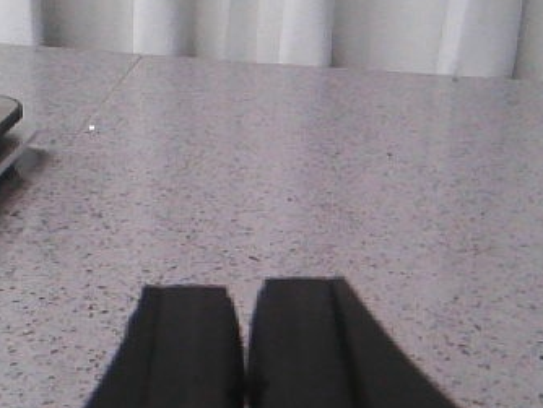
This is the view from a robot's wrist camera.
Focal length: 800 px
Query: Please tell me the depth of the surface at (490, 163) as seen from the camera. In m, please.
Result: 0.516 meters
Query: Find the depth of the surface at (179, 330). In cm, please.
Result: 9.4 centimeters
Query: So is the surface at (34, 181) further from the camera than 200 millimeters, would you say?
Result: Yes
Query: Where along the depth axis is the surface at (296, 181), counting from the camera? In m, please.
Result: 0.466 meters
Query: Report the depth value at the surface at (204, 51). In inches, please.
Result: 29.2 inches
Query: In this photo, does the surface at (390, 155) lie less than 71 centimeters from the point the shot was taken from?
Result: Yes
